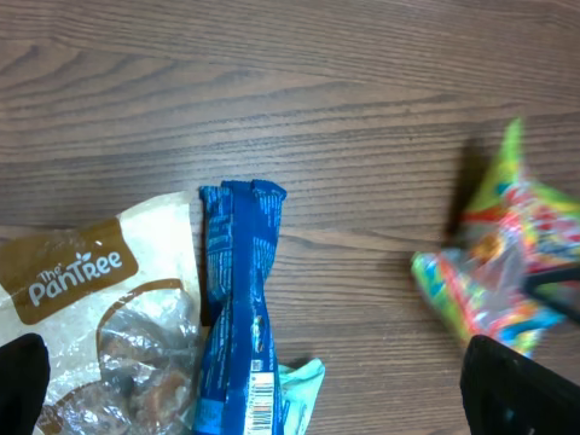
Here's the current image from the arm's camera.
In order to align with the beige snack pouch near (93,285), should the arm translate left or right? left
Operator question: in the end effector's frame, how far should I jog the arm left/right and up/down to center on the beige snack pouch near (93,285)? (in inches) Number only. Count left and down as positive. [3.6, 2.5]
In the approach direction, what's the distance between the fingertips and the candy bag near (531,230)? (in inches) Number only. 7.8
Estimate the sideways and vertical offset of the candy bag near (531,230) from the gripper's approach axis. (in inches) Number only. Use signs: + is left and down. [-8.7, 2.7]
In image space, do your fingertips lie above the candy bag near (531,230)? no
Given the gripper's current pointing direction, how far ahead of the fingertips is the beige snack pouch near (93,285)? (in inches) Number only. 4.6
